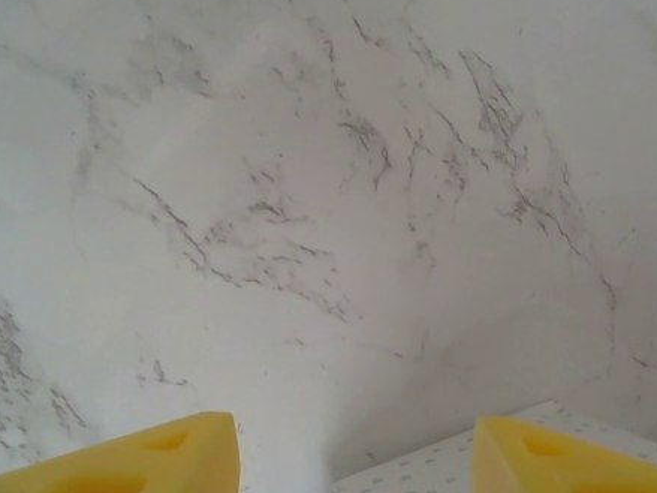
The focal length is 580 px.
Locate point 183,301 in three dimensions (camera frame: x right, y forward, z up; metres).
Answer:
(-0.045, 0.183, -0.017)

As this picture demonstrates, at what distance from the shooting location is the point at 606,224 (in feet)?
0.82

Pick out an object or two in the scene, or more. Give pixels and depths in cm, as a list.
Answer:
- marble table (325, 131): 19.6 cm

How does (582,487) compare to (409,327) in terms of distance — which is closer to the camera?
(582,487)

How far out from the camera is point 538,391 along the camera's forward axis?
0.792ft

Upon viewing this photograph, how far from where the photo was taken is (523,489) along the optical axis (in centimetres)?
6.7

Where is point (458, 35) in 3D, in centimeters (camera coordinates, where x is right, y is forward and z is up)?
(4.8, 21.3, 7.7)

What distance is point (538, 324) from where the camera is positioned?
0.782ft

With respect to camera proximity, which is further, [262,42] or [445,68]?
[445,68]

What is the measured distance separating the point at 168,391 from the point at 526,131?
0.536ft

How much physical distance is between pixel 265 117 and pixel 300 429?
4.16 inches

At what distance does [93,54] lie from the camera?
16.8 centimetres

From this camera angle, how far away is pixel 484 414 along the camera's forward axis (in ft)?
0.76

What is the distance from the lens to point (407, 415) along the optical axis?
21.7cm

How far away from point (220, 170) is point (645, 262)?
0.20 metres

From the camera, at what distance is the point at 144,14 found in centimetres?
17.2

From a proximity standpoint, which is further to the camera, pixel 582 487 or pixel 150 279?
pixel 150 279

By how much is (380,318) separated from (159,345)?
0.08m
